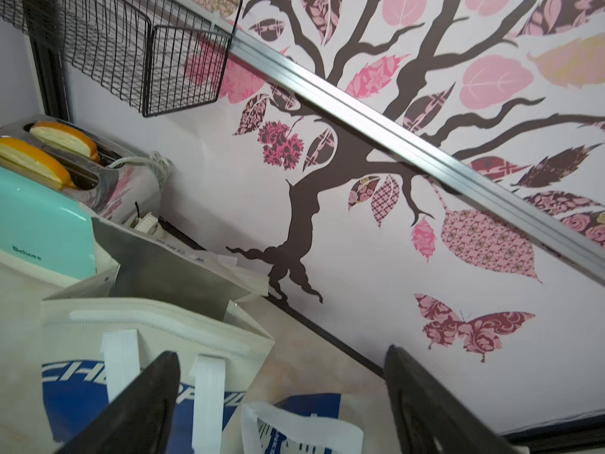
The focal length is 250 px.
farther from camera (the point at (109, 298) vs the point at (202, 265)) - the point at (202, 265)
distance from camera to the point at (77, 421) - 11 inches
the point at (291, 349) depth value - 21 inches
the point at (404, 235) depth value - 18 inches
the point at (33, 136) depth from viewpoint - 14 inches
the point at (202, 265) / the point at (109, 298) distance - 3 inches
